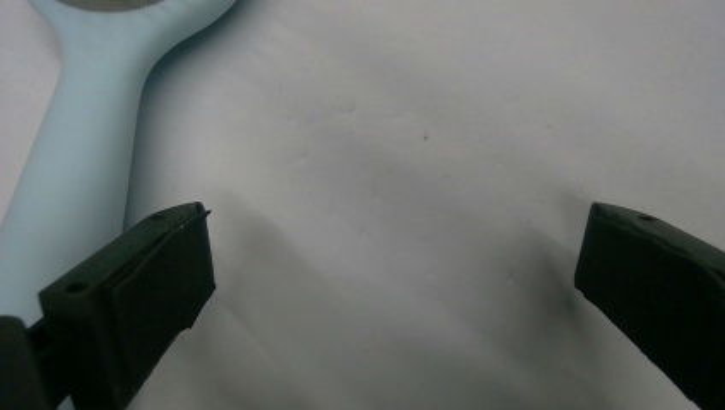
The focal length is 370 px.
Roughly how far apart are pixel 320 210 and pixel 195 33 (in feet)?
0.236

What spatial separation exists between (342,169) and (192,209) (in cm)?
4.5

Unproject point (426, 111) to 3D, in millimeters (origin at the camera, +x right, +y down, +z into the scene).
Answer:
(20, -29, 114)

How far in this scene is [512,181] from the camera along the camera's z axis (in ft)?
0.360

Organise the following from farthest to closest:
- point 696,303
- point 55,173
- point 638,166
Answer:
point 638,166, point 55,173, point 696,303

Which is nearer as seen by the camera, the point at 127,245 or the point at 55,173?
the point at 127,245

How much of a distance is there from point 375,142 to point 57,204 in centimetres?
8.2

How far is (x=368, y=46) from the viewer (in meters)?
0.119

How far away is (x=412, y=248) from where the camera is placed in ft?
0.348

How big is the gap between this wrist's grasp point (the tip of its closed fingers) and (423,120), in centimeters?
3.4

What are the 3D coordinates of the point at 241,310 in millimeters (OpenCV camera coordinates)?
(-33, 29, 103)

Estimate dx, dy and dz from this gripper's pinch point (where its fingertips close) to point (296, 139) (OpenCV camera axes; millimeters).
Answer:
(-29, -26, 0)

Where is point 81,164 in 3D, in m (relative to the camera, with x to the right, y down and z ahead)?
(-0.069, -0.010, 0.090)

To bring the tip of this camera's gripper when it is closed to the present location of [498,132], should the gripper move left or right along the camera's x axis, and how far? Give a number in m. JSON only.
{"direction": "right", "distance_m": 0.033}

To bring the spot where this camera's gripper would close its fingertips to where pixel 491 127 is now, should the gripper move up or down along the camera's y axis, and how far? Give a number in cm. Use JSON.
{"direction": "up", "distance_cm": 3.0}

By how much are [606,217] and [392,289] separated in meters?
0.054

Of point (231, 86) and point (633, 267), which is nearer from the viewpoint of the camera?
point (633, 267)

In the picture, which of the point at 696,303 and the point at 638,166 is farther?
the point at 638,166

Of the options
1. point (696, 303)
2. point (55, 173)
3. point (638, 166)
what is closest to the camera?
point (696, 303)

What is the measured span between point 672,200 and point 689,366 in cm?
6.4

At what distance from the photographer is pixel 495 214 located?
0.108 m

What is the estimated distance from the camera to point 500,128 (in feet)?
0.371

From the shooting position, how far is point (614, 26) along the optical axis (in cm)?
12.0

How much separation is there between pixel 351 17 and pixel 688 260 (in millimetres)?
109

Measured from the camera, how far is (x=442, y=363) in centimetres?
10.0

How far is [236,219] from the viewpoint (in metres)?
0.108

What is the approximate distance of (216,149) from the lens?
0.112 meters
